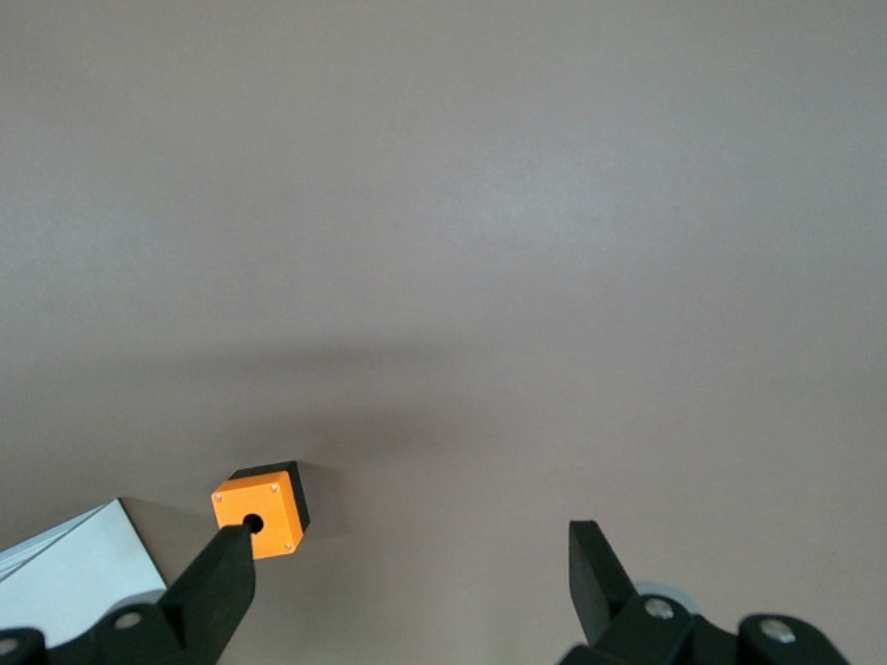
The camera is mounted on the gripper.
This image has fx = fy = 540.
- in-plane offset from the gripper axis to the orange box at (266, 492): Left by 166 mm, down by 141 mm.
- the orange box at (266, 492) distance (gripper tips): 421 mm.
